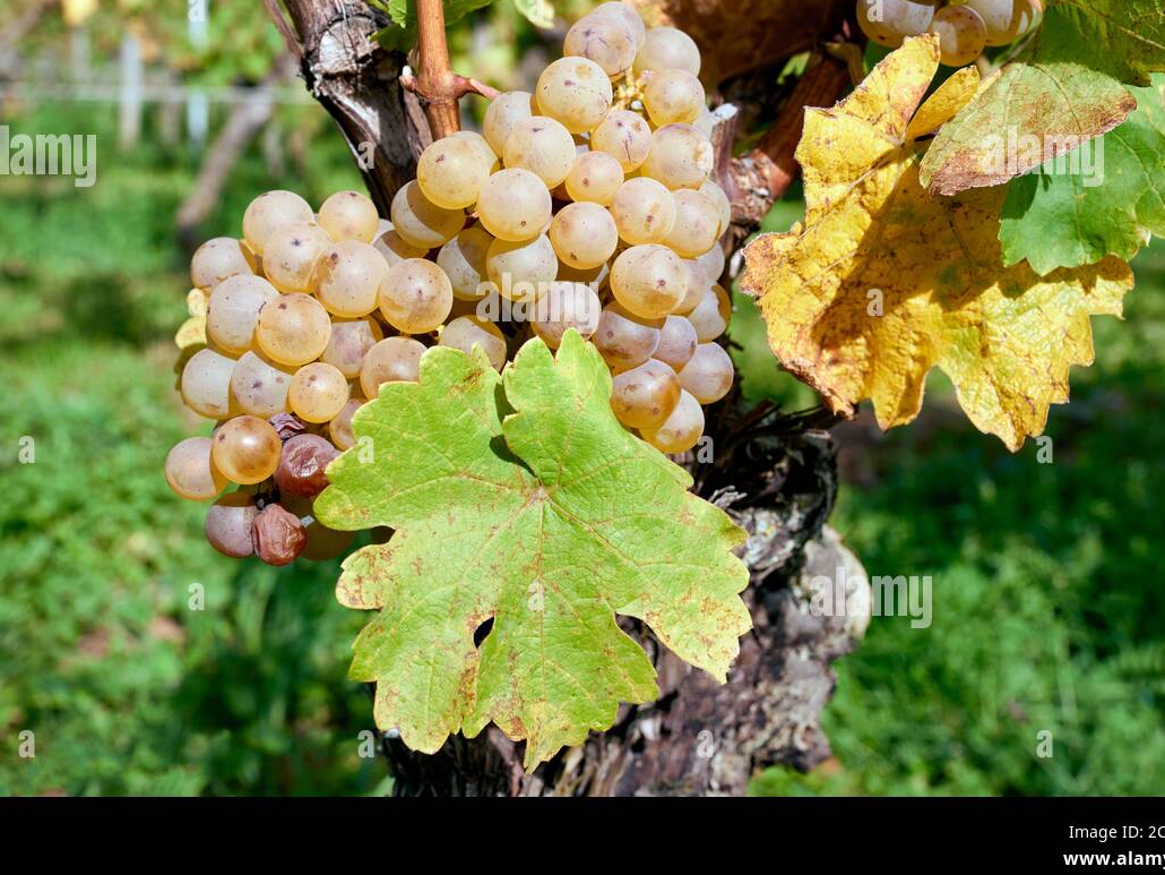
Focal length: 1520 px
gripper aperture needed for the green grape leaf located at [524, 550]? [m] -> about 0.077 m
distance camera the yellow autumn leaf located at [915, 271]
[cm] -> about 31.7 cm
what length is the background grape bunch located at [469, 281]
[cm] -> about 12.5 cm
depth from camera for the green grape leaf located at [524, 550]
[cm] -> about 29.3 cm
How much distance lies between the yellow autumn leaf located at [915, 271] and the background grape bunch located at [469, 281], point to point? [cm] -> about 9.4 cm
